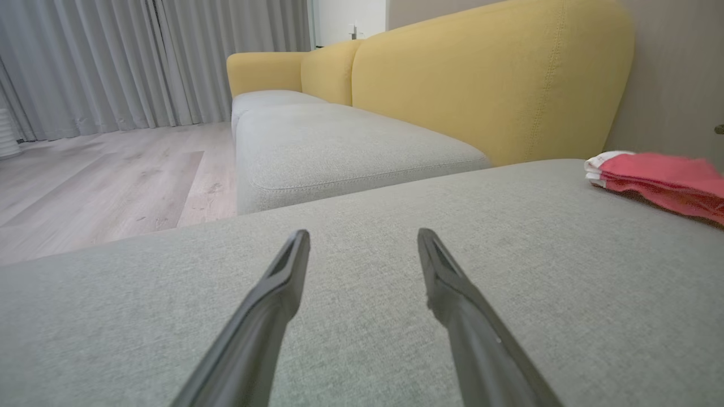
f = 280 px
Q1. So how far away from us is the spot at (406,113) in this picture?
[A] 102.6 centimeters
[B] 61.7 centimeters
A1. [A]

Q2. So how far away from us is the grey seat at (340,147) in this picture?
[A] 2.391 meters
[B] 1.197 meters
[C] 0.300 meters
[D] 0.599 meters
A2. [D]

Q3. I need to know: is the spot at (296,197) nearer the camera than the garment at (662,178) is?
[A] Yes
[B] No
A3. [B]

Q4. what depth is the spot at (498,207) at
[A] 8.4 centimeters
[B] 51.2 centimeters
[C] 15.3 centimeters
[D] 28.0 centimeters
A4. [D]

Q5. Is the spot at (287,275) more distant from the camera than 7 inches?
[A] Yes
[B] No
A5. [B]

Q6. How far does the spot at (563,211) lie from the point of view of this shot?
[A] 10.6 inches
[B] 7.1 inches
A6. [A]

